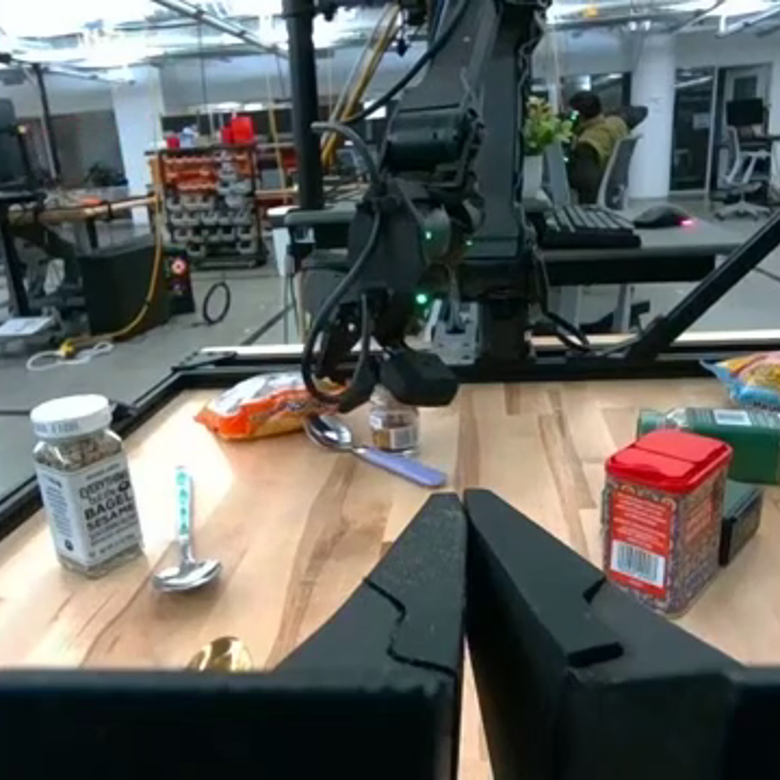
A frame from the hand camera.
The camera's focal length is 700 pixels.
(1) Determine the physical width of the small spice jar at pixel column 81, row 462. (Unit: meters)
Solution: That'd be about 0.054 m.
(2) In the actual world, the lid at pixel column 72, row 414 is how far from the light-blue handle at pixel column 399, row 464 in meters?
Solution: I get 0.251 m.
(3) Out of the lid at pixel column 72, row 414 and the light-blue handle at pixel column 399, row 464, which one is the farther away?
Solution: The light-blue handle.
